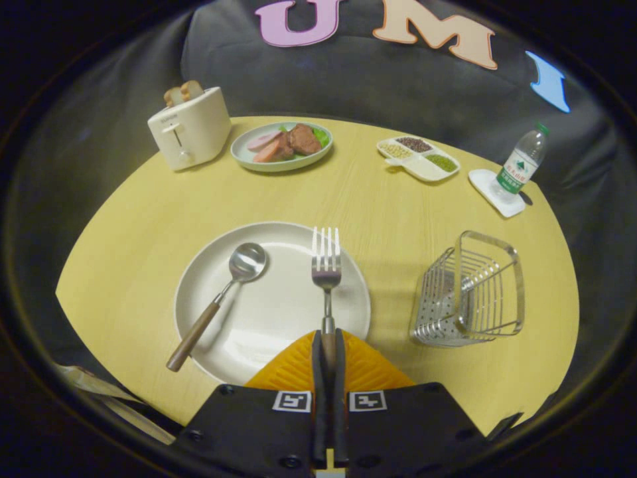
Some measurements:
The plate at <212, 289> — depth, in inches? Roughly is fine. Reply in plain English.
The plate at <212, 289> has a depth from the camera of 9 inches.
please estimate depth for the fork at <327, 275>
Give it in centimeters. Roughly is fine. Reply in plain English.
Relative to the camera, the fork at <327, 275> sits at a depth of 16 centimeters.
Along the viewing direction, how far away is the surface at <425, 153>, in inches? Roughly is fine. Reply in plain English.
From where the picture was taken, the surface at <425, 153> is about 17 inches away.
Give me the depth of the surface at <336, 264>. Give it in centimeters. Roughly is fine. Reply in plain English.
In this image, the depth of the surface at <336, 264> is roughly 16 centimeters.
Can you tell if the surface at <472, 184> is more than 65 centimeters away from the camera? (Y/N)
N
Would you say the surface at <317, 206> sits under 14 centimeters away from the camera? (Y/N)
N
